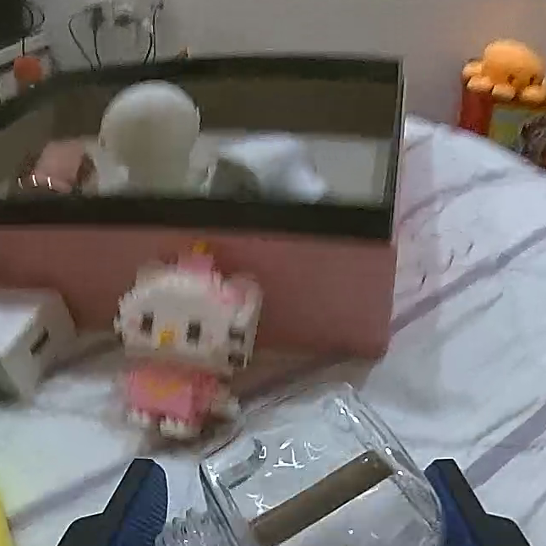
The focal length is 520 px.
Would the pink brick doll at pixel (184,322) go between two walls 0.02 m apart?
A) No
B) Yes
A
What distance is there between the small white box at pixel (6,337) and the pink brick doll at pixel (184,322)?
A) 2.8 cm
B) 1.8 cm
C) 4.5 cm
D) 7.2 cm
D
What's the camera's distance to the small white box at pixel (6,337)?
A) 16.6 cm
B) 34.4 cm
A
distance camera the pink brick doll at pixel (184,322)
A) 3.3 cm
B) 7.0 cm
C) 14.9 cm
C
